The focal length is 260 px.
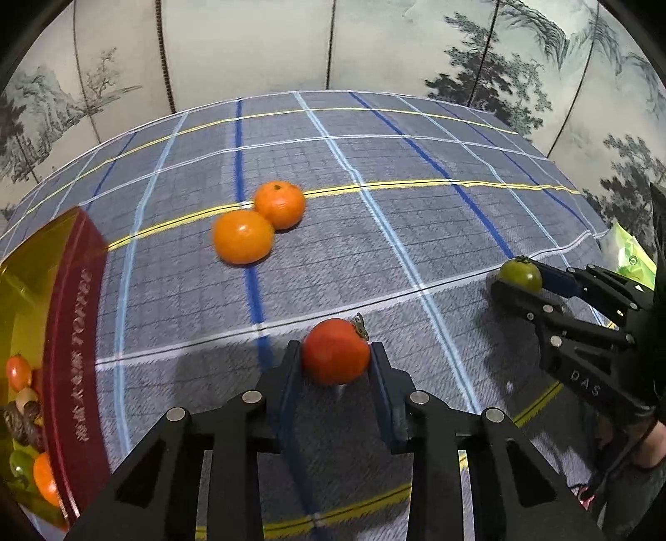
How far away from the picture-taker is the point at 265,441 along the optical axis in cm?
6.1

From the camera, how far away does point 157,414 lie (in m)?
0.10

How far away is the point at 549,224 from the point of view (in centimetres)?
22.7

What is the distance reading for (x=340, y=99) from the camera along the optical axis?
1.202 ft

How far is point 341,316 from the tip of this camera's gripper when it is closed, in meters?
0.02

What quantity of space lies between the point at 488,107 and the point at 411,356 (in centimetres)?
97.8

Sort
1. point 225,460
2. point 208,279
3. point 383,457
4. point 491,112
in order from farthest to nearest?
point 491,112
point 208,279
point 383,457
point 225,460

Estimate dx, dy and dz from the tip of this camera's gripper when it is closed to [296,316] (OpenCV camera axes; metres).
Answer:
(-0.021, -0.015, 0.014)

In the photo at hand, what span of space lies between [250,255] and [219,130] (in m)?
0.25

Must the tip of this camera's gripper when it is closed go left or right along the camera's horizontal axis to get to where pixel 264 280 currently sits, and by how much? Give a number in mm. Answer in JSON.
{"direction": "left", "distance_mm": 43}

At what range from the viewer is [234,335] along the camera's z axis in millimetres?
135

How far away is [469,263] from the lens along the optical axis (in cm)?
17.8

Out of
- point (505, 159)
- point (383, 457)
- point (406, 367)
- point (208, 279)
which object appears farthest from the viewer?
point (505, 159)

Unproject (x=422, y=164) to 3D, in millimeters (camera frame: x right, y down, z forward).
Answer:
(98, -130, 251)

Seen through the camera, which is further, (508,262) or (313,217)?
(313,217)

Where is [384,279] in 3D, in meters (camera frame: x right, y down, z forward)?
(0.033, -0.001, 0.164)

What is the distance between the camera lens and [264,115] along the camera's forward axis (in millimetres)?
307

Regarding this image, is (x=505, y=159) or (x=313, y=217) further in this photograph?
(x=505, y=159)

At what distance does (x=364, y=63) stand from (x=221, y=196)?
73.0 centimetres

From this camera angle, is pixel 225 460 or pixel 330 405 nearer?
pixel 225 460

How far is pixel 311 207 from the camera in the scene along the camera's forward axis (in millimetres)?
195

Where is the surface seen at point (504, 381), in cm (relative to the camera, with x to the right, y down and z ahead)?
(11.0, 6.4, 12.8)

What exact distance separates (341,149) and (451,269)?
175 millimetres

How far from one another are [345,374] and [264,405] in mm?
41

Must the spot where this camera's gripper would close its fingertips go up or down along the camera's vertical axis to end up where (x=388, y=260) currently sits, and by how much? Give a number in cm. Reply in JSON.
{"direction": "up", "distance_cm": 4.9}

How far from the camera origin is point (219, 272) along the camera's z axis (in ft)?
0.51

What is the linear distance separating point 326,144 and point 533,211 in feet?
0.86
